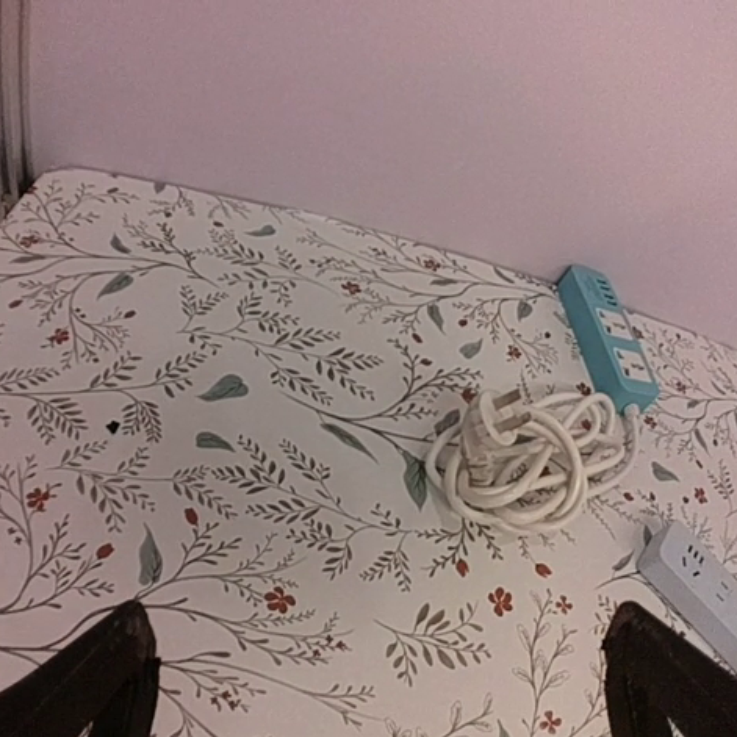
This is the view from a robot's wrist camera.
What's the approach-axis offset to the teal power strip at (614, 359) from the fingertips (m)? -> Moving straight along its axis, the tool tip reaches the level of the teal power strip at (614, 359) after 0.326 metres.
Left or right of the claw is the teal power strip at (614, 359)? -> To reach the teal power strip at (614, 359), the hand has to go right.
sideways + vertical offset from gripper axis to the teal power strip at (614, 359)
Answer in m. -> To line the gripper up with the teal power strip at (614, 359) in its own frame, it should move 0.198 metres to the right and 0.084 metres down.
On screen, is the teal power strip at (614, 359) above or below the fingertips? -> The teal power strip at (614, 359) appears above the fingertips in the picture.
